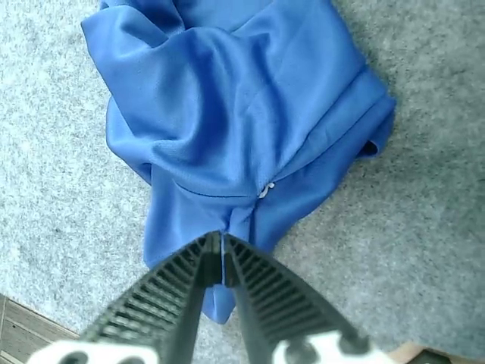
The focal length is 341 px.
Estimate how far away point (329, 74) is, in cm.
17.7
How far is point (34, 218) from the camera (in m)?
0.299
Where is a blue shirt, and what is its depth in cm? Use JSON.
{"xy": [235, 114], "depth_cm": 18.9}
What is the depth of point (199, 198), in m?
0.179
